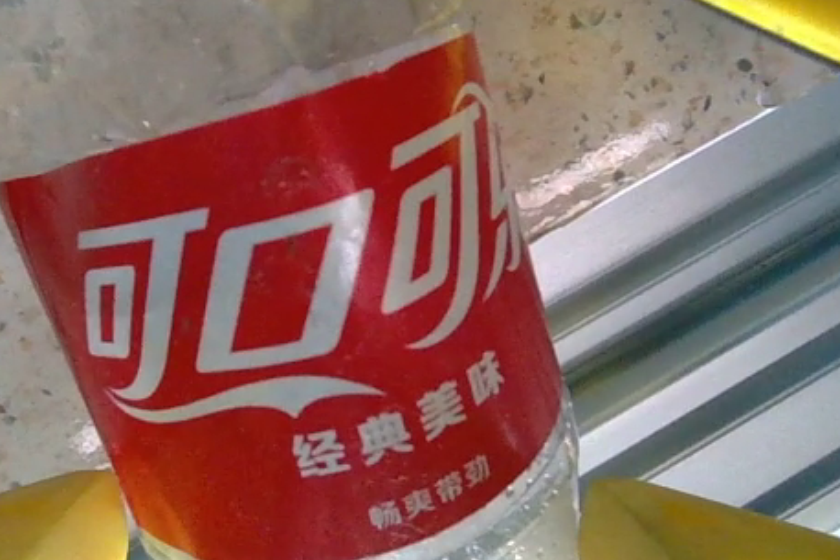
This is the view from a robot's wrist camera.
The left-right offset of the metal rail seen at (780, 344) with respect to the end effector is 9.3 cm right.
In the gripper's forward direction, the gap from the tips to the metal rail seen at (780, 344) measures 6.2 cm.
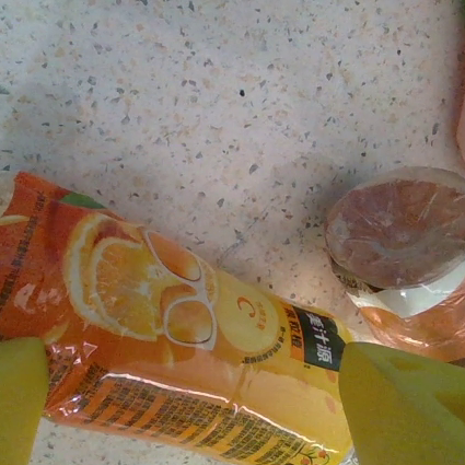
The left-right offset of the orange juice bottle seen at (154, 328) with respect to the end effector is 0.9 cm left.
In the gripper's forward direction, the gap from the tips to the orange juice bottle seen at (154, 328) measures 1.2 cm.
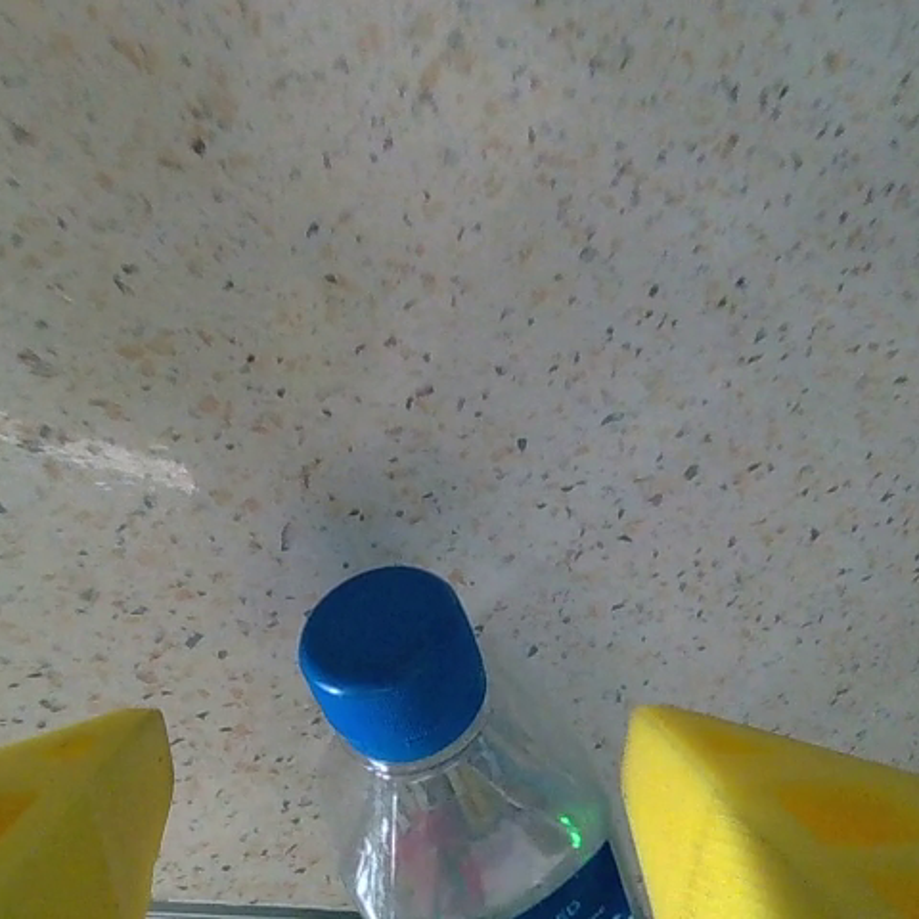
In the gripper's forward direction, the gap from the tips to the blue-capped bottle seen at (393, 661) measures 2.9 cm.
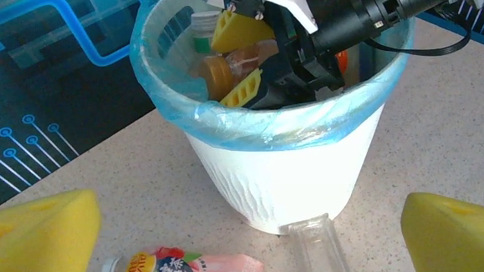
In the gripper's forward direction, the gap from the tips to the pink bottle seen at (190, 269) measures 18.0 cm.
